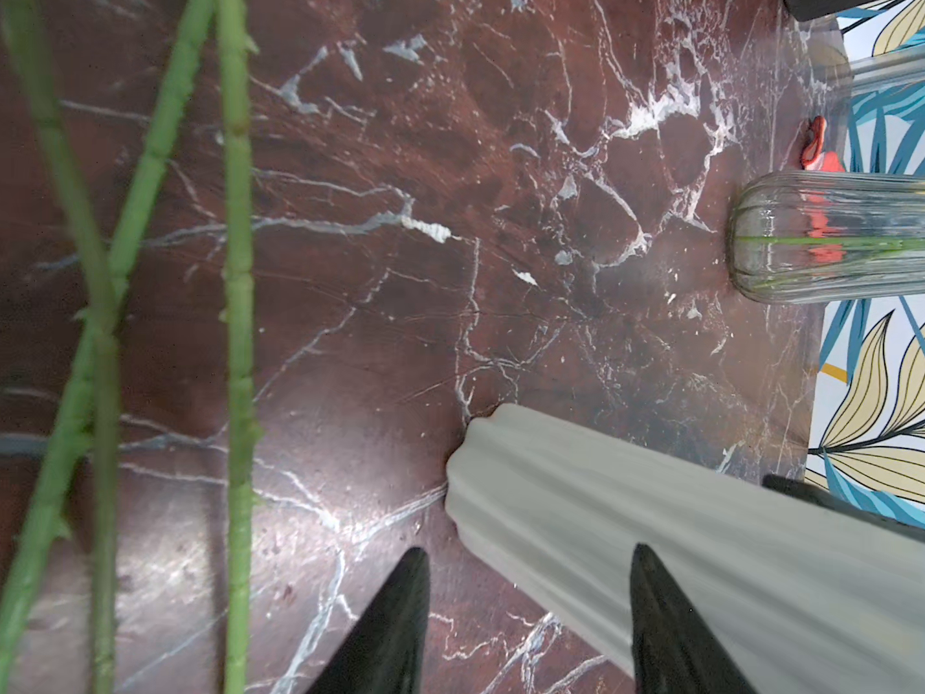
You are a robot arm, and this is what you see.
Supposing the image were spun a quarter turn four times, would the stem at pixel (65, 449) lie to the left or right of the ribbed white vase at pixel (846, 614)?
left
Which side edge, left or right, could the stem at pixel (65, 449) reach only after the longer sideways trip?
right
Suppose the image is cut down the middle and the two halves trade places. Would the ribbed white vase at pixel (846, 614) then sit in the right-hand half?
no
